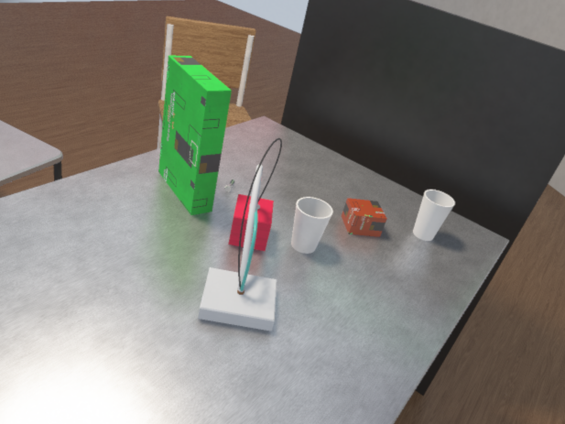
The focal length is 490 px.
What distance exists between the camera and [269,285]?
902 millimetres

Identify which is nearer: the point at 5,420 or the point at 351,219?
the point at 5,420

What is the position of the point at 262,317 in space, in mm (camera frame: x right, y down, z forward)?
(-34, 179, 832)

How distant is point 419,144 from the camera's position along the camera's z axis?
1482 mm

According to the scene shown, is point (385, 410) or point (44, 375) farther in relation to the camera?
point (385, 410)

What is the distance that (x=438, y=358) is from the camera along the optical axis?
5.607 feet

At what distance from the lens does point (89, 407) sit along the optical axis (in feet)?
2.19

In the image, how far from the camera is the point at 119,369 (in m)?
0.72

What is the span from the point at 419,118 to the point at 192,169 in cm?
75.8

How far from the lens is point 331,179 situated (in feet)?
4.46

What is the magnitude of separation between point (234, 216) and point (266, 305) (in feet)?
0.69

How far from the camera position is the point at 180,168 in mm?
1082

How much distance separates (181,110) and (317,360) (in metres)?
0.58

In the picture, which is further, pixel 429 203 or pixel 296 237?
pixel 429 203

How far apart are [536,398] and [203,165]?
1678mm

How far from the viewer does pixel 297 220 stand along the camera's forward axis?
1017mm

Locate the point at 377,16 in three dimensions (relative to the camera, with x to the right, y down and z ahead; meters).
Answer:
(0.279, -0.571, 1.425)
